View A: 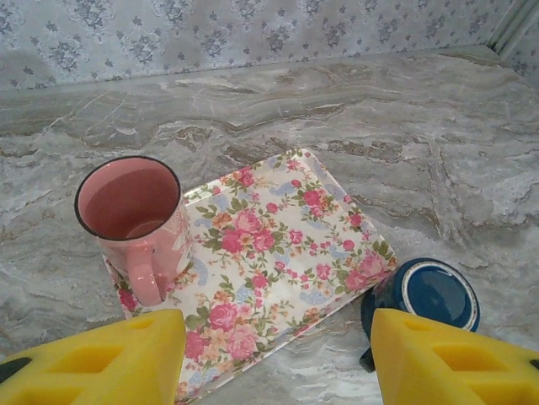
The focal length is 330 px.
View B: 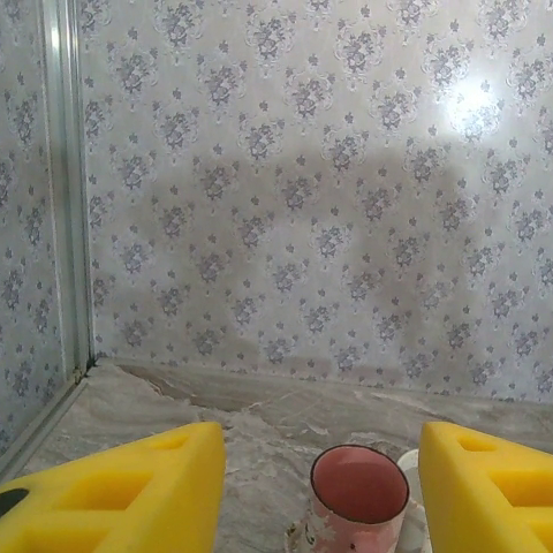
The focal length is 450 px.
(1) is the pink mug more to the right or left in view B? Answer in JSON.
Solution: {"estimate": "right"}
